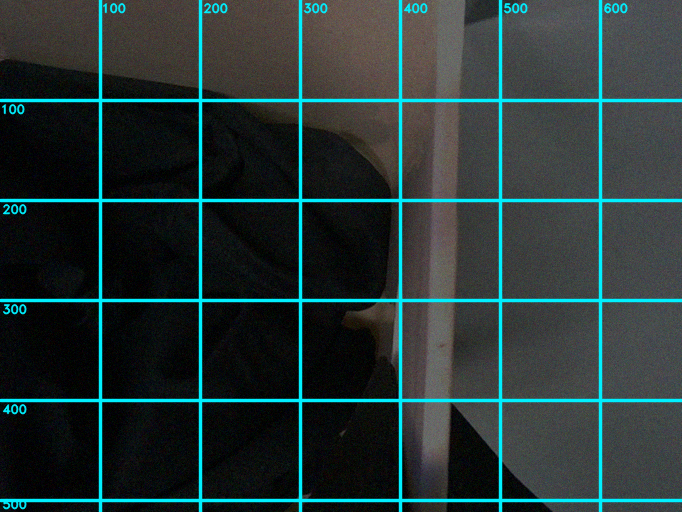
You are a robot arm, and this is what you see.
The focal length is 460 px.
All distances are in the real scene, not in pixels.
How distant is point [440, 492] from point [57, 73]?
22.7 centimetres.
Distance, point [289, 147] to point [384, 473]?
17.4 centimetres.
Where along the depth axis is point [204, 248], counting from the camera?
19.9 centimetres.
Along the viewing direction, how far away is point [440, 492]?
6.4 centimetres.
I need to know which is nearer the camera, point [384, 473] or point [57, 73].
Point [384, 473].
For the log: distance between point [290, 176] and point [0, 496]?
15.5 centimetres.
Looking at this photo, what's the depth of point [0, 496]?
14.8 centimetres.
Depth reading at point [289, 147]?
21.7 centimetres.
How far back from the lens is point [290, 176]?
20.8 centimetres.
